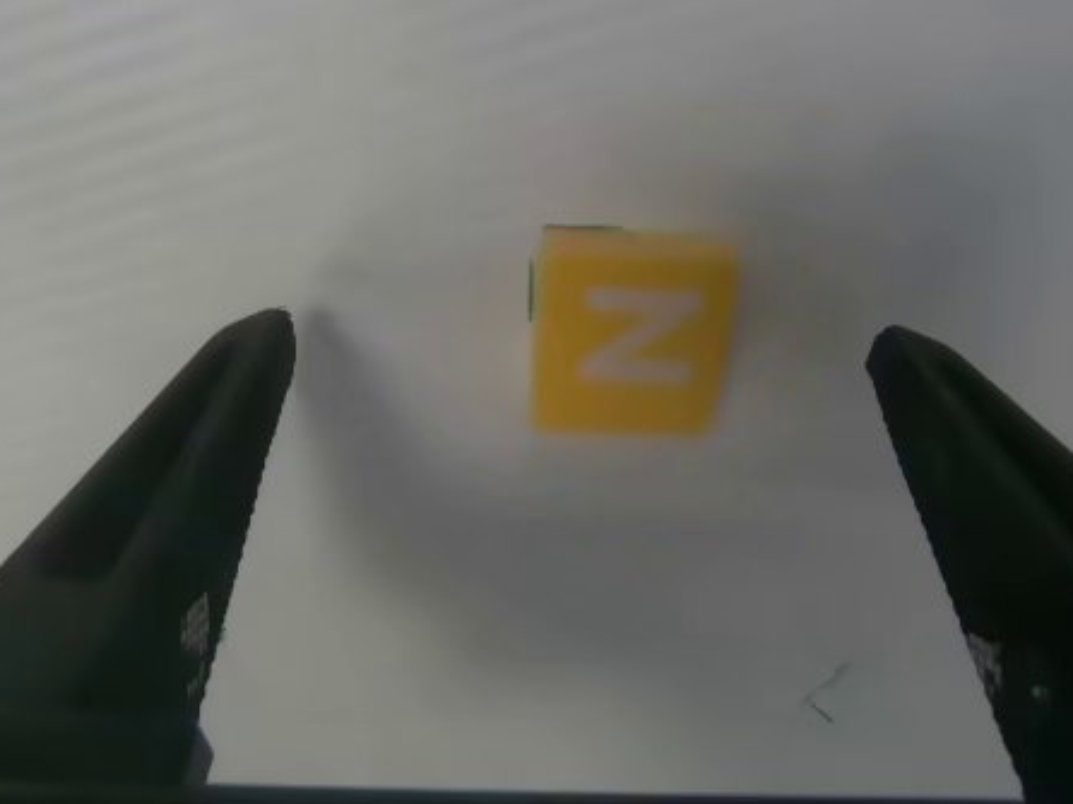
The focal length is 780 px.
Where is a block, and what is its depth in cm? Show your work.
Pixel: (636, 290)
Endpoints: (630, 434), (636, 234)
Apparent size = sqrt((636 - 630)^2 + (434 - 234)^2) = 200 px
Real size: about 3.1 cm
Distance = focal length * real size / apparent size = 780 * 3.1 / 200 = 12.1 cm
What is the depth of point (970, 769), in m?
0.178
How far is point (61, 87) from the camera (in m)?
0.118
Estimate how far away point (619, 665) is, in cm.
16.4
